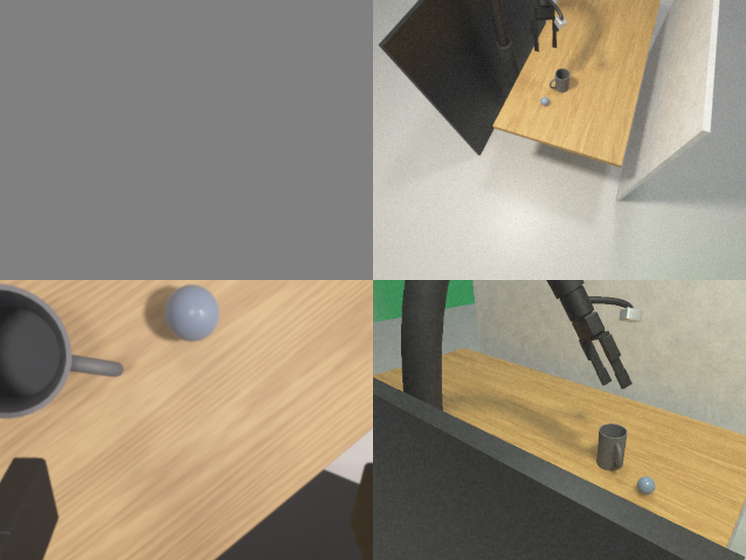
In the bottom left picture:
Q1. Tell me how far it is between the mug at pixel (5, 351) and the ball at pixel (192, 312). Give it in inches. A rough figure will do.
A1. 5 inches

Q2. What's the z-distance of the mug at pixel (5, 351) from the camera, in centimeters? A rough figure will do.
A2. 35 centimeters

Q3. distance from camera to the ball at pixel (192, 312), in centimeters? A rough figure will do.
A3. 35 centimeters

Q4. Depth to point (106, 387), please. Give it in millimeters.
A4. 378 millimeters

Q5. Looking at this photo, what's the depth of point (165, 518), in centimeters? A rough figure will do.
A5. 41 centimeters

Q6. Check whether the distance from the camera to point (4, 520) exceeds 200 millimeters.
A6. no

